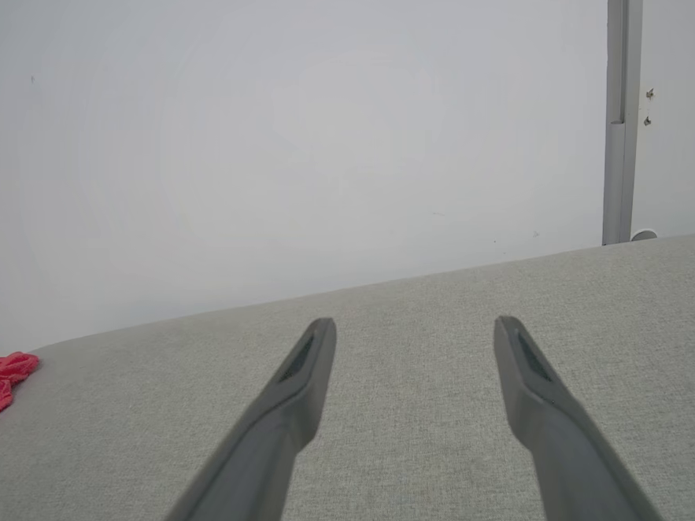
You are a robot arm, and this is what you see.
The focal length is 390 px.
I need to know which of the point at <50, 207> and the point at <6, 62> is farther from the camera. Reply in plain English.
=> It's the point at <50, 207>.
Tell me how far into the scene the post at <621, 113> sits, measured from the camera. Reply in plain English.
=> Estimated at 52.4 centimeters.
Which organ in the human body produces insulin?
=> Insulin is produced by the pancreas.
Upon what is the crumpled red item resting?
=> The grey textured surface.
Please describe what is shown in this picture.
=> The picture shows two grey gripper fingers above a grey textured surface, with a crumpled red item at the left edge, a plain white wall behind, and a grey vertical post at the upper right.
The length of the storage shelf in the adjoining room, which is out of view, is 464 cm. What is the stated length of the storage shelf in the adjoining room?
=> The stated length of the storage shelf is 464 cm.
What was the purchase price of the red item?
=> The photo cannot show that.
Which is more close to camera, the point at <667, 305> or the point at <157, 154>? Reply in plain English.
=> The point at <667, 305> is nearer.
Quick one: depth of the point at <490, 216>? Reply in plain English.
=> 56.6 centimeters from the camera.
